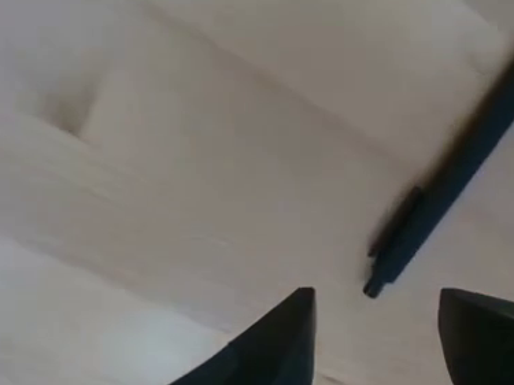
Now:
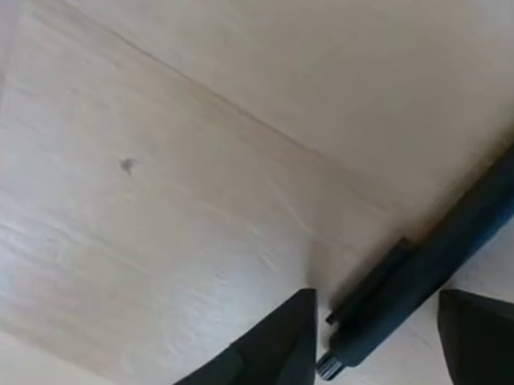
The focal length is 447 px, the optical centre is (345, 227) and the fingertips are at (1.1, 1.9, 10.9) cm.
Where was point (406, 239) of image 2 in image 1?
[417, 187]
